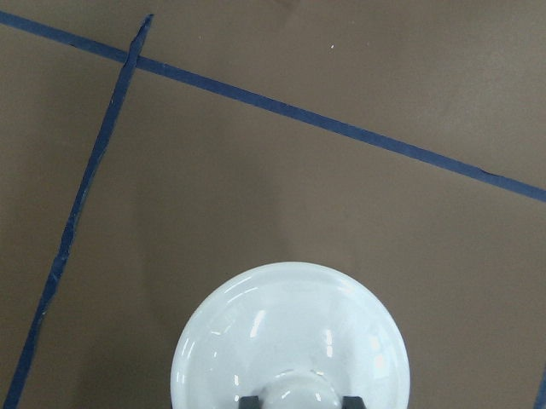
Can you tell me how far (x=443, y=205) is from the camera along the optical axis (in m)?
0.317

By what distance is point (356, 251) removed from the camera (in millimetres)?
312

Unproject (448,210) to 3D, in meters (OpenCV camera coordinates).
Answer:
(0.140, 0.003, 0.317)

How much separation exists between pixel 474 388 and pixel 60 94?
39.7 centimetres

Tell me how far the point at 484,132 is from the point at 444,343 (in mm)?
173

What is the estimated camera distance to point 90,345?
30.0cm

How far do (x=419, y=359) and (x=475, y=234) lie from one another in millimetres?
109

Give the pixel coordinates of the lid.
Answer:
[290,336]

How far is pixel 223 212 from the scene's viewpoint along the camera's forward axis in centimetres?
30.8

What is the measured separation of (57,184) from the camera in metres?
0.302

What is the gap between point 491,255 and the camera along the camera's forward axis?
1.045ft

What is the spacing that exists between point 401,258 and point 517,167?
0.121 m

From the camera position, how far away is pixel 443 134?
31.9 cm

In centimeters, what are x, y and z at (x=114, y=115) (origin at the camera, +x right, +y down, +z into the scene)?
(-12.2, -7.0, 30.5)

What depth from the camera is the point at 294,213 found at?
1.019ft
